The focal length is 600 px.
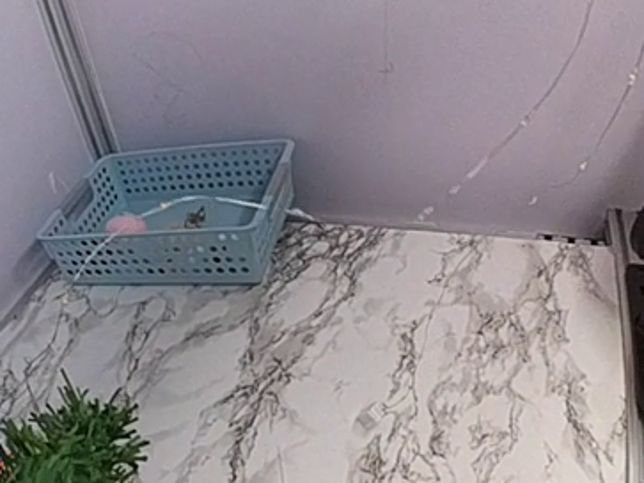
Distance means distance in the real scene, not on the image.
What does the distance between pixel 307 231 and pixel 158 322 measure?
0.219 m

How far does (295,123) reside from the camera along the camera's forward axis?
78.2cm

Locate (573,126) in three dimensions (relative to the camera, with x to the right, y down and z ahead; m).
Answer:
(0.302, -0.139, 0.668)

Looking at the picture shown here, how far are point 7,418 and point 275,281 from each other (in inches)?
13.13

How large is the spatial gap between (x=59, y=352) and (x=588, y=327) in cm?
56.6

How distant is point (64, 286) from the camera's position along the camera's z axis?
72.6 centimetres

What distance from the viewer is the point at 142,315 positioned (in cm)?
65.8

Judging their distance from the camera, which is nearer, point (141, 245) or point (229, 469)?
point (229, 469)

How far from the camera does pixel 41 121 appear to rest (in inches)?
30.17

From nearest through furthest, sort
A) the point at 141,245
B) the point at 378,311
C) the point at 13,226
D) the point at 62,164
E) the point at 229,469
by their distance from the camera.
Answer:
1. the point at 229,469
2. the point at 378,311
3. the point at 141,245
4. the point at 13,226
5. the point at 62,164

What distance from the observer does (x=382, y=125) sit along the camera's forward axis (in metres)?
0.747

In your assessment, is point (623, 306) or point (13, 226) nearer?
point (623, 306)

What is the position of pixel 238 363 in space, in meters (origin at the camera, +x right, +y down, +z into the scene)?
(-0.082, 0.120, 0.578)

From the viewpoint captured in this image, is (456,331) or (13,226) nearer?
(456,331)

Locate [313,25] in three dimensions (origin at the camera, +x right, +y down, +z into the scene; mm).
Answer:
(-7, -261, 695)

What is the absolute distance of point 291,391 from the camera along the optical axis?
54.0 cm

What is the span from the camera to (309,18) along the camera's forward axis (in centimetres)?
69.1

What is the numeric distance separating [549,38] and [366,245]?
32.3 cm

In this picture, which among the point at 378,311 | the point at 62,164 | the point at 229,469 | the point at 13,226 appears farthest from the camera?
the point at 62,164

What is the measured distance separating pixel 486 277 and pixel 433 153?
0.193 meters

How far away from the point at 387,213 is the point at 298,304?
24.2 cm

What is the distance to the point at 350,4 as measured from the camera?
667mm

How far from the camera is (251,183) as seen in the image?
2.702 feet
